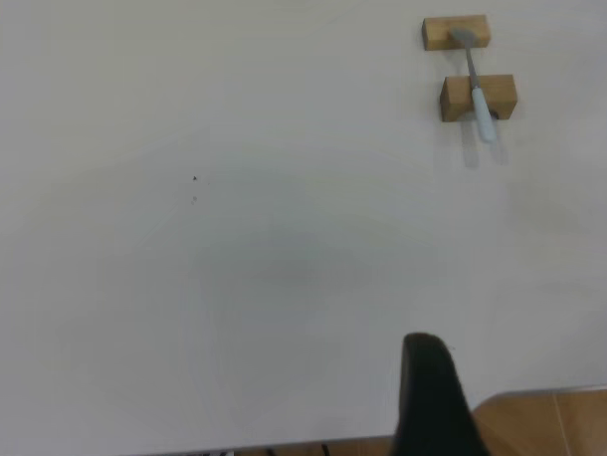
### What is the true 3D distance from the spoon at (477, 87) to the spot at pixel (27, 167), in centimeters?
Roughly 40.9 centimeters.

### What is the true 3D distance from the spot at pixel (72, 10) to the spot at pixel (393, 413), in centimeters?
Roughly 52.1 centimeters.

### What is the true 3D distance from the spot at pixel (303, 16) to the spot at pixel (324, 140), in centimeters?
Roughly 15.6 centimeters.

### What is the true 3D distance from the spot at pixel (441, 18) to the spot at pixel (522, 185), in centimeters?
Roughly 19.3 centimeters.

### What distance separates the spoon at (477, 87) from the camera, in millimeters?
The camera is 533 millimeters from the spoon at (477, 87).

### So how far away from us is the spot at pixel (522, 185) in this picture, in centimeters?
About 53.0 centimeters from the camera.

